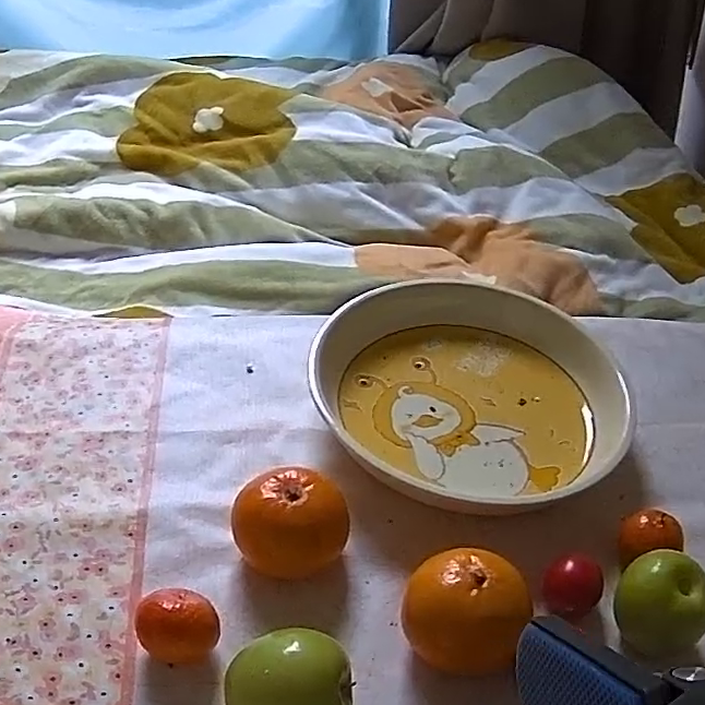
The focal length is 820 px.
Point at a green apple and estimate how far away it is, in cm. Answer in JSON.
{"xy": [288, 682], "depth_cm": 32.3}
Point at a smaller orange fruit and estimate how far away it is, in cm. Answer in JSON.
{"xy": [172, 622], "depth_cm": 36.0}
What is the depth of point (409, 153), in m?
1.009
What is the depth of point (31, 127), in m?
1.156
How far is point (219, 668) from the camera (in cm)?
37.7
